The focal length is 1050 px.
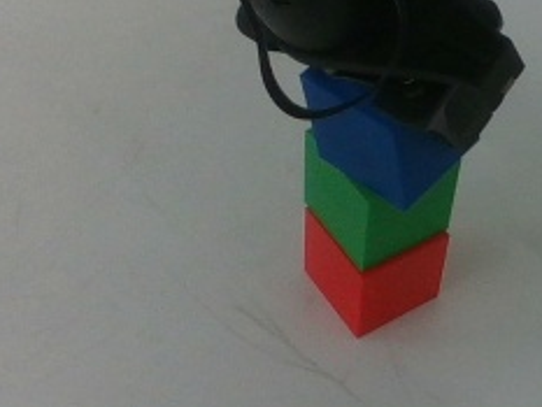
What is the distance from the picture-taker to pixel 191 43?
66.6cm

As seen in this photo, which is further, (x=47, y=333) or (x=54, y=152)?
(x=54, y=152)

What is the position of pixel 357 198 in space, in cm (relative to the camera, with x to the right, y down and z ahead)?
(3.7, -0.2, 45.5)

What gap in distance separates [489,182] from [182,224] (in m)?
0.175

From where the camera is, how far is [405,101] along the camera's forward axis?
1.248 ft

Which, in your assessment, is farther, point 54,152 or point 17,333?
point 54,152

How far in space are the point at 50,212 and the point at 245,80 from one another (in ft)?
0.468

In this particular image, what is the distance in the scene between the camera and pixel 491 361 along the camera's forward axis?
0.522 meters

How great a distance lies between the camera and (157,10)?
684mm

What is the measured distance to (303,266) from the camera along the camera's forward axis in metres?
0.558

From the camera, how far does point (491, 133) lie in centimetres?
62.2

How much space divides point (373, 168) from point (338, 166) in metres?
0.024

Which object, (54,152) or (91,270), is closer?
(91,270)

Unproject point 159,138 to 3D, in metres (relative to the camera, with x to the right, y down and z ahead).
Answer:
(-0.062, -0.037, 0.616)

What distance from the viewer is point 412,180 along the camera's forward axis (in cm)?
43.1

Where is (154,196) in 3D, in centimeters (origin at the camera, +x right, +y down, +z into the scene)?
(-6.2, -0.4, 58.9)

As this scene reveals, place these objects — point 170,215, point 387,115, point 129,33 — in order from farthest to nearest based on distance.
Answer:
point 129,33
point 170,215
point 387,115

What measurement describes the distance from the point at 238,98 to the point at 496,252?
0.594 feet

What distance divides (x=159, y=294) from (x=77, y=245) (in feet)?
0.173

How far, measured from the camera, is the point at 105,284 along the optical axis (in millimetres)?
553

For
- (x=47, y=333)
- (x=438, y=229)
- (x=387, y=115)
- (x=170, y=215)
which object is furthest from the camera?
(x=170, y=215)

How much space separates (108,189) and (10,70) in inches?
4.32

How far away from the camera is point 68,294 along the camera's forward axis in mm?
550
